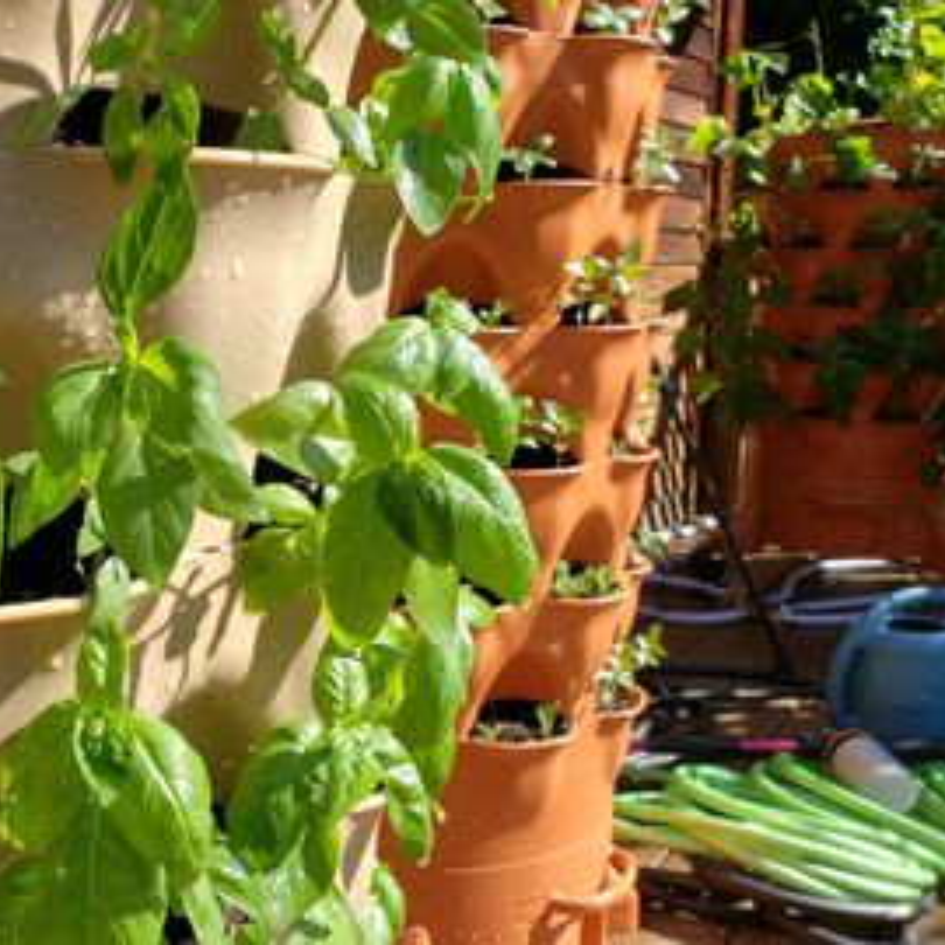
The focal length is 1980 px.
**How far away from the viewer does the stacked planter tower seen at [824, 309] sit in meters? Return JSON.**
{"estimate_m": 4.43}

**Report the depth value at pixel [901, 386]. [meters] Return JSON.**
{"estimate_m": 4.36}

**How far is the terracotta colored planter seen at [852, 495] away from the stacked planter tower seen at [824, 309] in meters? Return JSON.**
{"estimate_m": 0.43}

